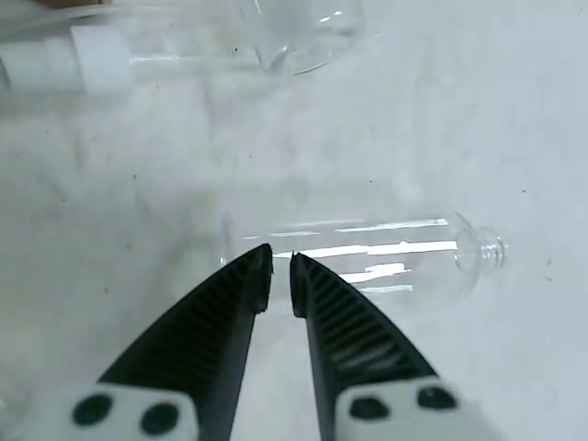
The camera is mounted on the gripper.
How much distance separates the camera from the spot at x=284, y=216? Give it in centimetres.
18.1 cm
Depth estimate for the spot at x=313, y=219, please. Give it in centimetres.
18.4 cm
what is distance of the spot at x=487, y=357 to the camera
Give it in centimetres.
20.0 cm
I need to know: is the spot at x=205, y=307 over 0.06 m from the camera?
yes
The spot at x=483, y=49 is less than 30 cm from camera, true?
yes
